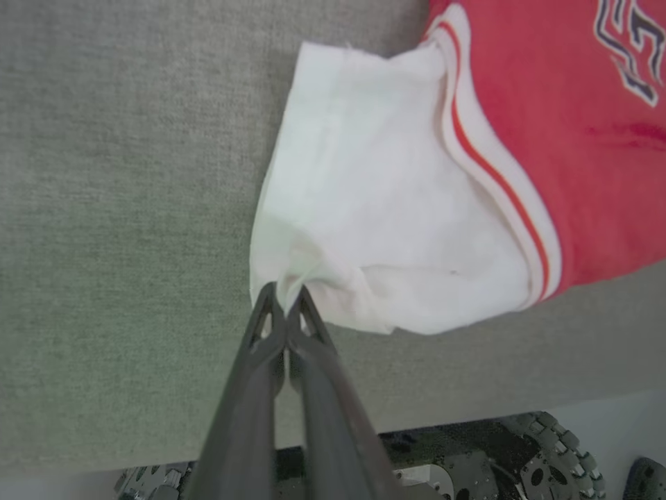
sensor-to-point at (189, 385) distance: 11.6 cm
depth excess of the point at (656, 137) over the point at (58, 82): 8.2 cm
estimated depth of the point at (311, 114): 10.7 cm
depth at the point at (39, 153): 8.5 cm
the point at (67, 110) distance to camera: 8.6 cm
